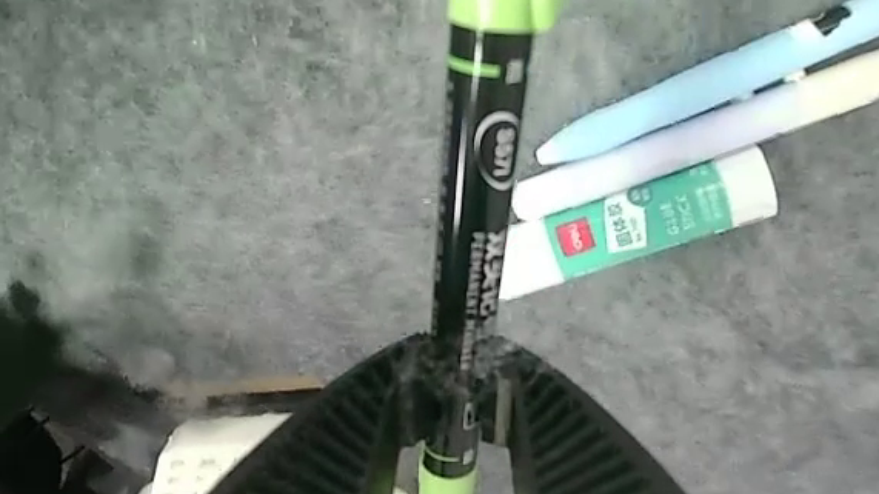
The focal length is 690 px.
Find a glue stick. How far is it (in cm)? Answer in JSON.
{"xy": [716, 196], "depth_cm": 17.9}
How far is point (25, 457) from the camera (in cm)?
24.5
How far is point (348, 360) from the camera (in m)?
0.232
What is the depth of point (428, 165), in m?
0.196
